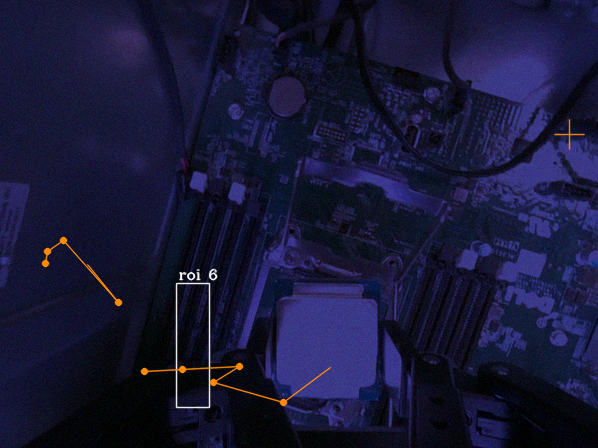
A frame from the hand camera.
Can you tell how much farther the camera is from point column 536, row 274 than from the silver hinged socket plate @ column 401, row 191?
It's 4.6 cm farther away.
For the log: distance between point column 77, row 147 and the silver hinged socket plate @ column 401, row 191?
Best guess: 11.4 cm.
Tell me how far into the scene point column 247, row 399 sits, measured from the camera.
About 8.4 cm.
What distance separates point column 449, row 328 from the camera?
I'd estimate 19.2 cm.
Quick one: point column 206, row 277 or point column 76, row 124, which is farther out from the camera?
point column 206, row 277
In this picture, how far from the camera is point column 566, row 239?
The depth is 18.6 cm.
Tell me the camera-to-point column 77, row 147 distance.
Close to 11.6 cm.
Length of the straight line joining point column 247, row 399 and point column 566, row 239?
Around 18.4 cm.
